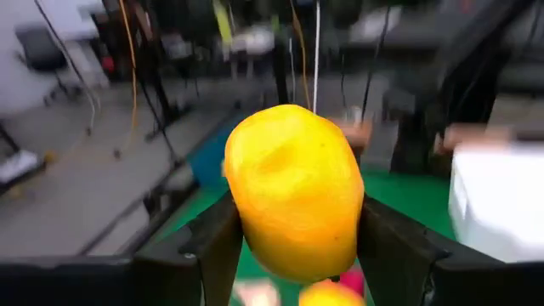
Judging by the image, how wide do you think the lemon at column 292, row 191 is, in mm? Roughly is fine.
41 millimetres
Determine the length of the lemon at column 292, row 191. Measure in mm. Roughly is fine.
57 millimetres
